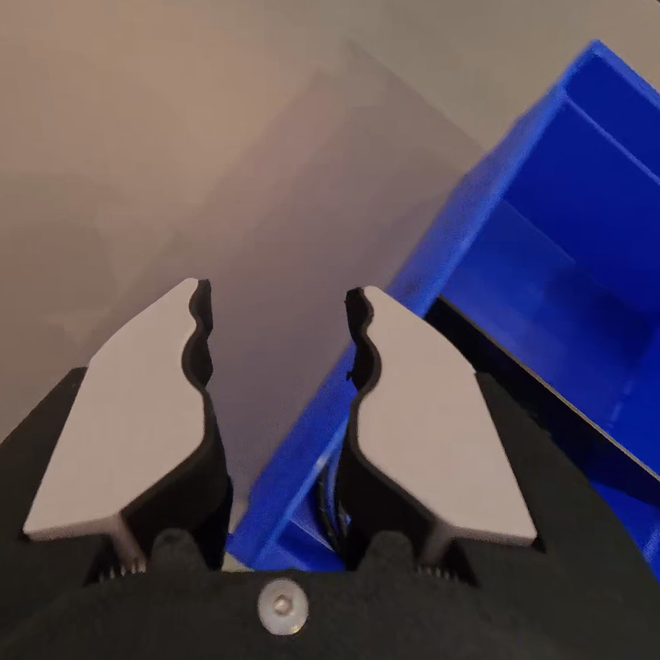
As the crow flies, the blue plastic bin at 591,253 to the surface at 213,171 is 10.4 inches.
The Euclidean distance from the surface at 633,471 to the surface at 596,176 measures 6.6 inches.
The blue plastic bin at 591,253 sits 12.4 inches from the camera.
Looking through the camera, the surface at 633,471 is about 9.5 inches away.
